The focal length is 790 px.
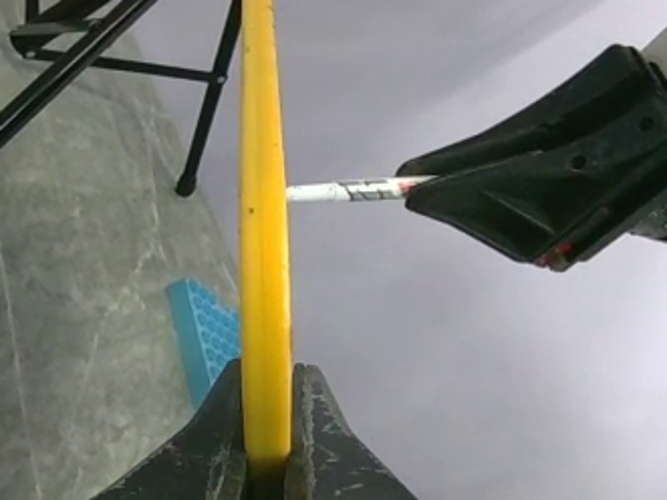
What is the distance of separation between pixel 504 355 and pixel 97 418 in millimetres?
490

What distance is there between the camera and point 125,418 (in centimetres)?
49.2

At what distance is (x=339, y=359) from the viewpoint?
0.86 m

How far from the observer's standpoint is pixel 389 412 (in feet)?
2.79

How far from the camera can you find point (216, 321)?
25.86 inches

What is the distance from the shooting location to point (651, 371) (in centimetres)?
80.9

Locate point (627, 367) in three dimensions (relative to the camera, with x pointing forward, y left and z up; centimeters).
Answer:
(81.3, -30.3, -12.2)

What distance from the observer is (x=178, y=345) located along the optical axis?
615mm

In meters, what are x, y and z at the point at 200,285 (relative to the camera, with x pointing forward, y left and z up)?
(0.659, 0.111, -0.030)

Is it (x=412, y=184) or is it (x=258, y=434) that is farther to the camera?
(x=412, y=184)

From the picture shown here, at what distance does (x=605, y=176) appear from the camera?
1.214 ft

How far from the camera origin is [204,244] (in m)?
0.78

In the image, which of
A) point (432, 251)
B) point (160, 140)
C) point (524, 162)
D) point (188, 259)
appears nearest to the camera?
point (524, 162)

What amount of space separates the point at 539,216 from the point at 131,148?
1.423ft

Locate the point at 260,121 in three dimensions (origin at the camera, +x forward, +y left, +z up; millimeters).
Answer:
(117, 11, 19)

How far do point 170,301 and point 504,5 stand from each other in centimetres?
47.4

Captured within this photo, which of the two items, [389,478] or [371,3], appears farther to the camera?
[371,3]

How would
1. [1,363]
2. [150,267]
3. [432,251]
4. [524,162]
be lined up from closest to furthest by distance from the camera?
1. [524,162]
2. [1,363]
3. [150,267]
4. [432,251]

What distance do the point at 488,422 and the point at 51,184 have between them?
1.697 feet

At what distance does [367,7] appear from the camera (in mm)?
859

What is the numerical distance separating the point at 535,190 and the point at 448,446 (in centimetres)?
51.9

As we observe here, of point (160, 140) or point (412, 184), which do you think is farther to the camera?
point (160, 140)

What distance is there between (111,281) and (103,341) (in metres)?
0.06
